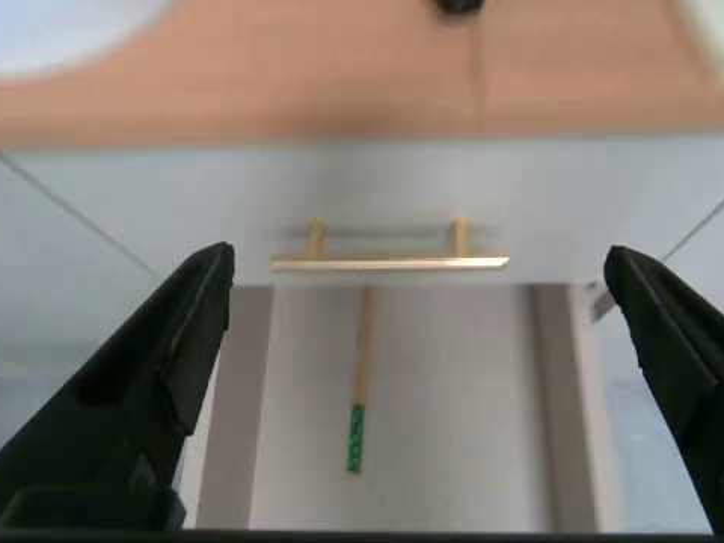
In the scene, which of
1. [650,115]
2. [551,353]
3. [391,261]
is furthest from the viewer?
[551,353]

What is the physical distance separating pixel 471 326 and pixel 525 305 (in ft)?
0.22

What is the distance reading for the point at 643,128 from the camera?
0.707 ft

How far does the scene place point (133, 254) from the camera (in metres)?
0.36

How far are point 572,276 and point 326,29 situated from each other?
263 mm

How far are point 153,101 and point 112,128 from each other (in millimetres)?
22

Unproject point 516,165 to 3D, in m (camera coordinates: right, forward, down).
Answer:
(0.080, 0.253, -0.055)

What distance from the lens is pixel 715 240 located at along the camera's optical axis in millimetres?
329

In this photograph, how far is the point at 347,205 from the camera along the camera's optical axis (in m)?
0.29

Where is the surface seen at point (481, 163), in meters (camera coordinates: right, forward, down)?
(0.062, 0.253, -0.056)

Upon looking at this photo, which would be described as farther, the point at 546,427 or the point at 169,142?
the point at 546,427

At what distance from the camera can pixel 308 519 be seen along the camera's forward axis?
1.761ft

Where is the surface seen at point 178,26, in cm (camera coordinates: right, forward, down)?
(-8.5, 23.4, -11.4)

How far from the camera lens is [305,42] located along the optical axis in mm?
244

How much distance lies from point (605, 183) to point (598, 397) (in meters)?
0.23

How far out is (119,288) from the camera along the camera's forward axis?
421mm

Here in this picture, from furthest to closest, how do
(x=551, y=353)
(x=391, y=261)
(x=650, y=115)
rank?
1. (x=551, y=353)
2. (x=391, y=261)
3. (x=650, y=115)

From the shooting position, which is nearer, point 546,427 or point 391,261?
point 391,261

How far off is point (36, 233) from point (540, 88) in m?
0.32

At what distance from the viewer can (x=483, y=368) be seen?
0.56 metres

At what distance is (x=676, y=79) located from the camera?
0.718 feet

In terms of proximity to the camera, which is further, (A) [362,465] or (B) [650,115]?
(A) [362,465]

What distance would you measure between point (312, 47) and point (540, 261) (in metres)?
0.22
